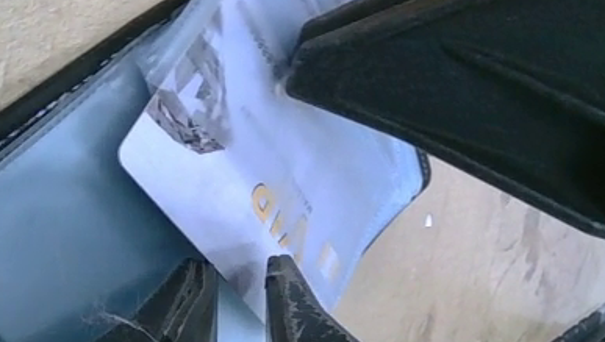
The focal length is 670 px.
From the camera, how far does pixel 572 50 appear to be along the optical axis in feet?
0.453

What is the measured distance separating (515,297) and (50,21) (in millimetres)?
303

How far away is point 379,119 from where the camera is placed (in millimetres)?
153

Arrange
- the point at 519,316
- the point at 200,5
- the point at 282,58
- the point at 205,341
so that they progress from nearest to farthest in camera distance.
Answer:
1. the point at 205,341
2. the point at 200,5
3. the point at 282,58
4. the point at 519,316

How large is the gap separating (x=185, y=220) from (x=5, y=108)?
0.142 feet

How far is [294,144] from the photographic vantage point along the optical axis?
171mm

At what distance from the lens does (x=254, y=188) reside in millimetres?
160

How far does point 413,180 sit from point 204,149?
0.112 metres

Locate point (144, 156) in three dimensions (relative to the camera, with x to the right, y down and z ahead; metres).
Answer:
(-0.031, -0.003, 0.132)

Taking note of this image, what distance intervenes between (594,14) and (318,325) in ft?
0.277

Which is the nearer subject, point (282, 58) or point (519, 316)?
point (282, 58)

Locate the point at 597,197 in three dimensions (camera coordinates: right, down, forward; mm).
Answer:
(64, 6, 148)

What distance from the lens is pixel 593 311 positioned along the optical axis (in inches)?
19.93

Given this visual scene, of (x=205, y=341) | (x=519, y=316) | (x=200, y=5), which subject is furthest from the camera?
(x=519, y=316)

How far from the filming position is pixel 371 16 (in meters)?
0.146

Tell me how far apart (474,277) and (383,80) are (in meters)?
0.189

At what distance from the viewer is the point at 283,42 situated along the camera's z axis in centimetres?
16.4

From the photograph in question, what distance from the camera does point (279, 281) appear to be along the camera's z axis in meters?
0.122

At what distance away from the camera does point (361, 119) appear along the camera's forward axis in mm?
154

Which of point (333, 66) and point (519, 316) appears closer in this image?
point (333, 66)

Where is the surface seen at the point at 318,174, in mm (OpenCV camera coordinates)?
(4, 1, 181)

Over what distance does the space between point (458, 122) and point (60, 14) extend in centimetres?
8.7
